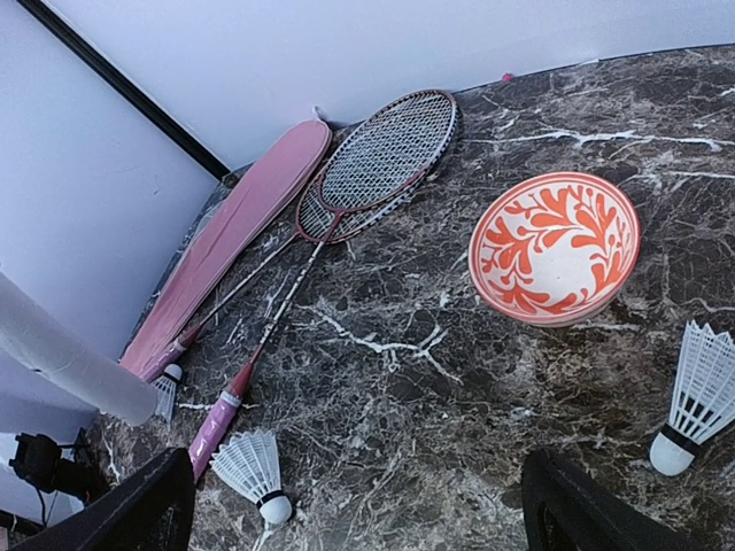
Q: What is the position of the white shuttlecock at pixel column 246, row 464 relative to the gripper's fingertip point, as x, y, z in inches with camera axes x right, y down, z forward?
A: (-3.6, 4.1, 7.9)
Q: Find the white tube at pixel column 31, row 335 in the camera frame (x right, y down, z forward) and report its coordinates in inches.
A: (-13.1, 2.4, 12.0)
